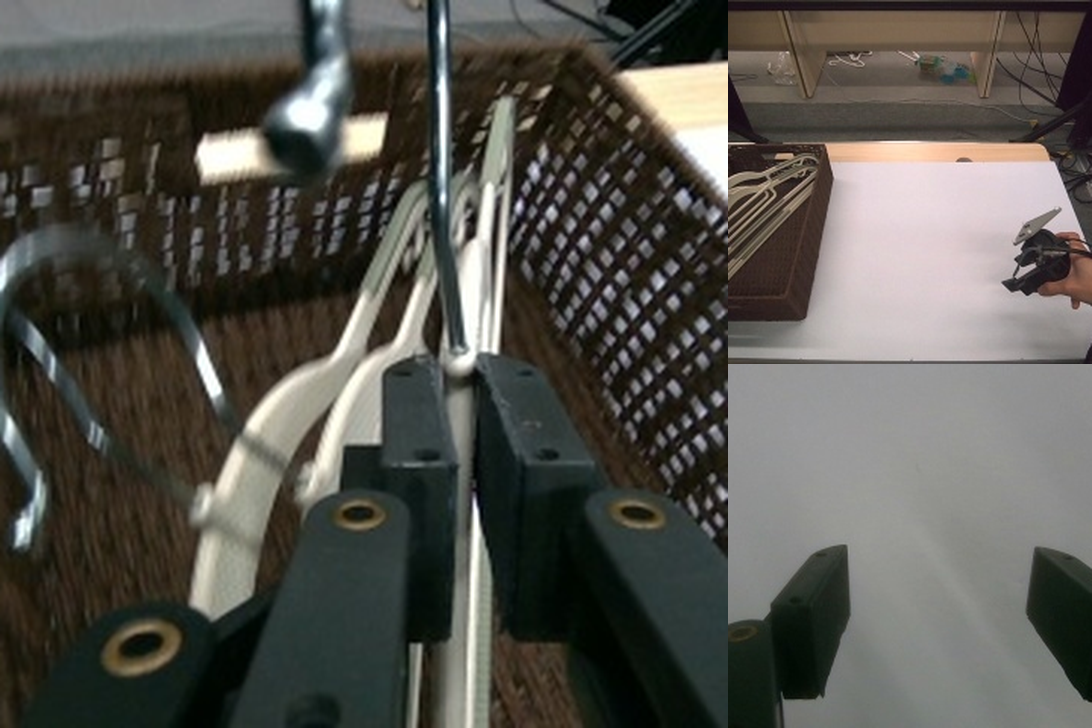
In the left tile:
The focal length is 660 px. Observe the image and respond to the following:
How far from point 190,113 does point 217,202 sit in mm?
42

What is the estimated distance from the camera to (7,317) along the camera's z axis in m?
0.275

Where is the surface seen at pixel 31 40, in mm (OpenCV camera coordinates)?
(-682, -667, 1393)

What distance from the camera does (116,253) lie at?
0.272m

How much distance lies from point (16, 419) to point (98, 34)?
1438 mm

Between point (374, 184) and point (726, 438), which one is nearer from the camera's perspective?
point (726, 438)

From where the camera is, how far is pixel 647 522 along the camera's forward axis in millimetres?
67

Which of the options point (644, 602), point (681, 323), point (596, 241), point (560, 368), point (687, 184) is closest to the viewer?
point (644, 602)

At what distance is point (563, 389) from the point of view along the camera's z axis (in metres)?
0.312

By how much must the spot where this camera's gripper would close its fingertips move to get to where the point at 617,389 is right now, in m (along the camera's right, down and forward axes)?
(0.104, 0.005, 0.192)

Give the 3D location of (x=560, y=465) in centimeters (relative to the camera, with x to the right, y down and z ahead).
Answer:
(2.3, 1.2, 7.5)

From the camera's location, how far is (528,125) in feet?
0.985

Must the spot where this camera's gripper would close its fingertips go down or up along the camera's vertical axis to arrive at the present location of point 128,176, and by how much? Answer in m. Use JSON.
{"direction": "up", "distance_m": 0.076}

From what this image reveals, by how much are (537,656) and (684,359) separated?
0.431ft

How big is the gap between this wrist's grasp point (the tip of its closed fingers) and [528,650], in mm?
177

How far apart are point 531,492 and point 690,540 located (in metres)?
0.018

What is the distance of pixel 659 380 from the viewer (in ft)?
0.907

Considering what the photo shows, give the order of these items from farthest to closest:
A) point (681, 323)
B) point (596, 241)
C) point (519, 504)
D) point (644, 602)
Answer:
point (596, 241)
point (681, 323)
point (519, 504)
point (644, 602)

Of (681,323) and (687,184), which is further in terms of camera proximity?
(681,323)

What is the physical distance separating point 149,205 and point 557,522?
22.6 centimetres

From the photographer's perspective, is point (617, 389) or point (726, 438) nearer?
point (726, 438)

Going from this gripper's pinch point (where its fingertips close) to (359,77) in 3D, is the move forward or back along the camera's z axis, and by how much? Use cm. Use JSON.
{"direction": "forward", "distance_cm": 13.5}

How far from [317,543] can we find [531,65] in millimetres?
263

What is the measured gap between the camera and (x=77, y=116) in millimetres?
222

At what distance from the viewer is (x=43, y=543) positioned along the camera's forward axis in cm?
24.3

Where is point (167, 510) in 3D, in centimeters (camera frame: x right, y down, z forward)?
(-7.4, 5.6, 25.6)

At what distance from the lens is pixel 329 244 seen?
31.6 cm
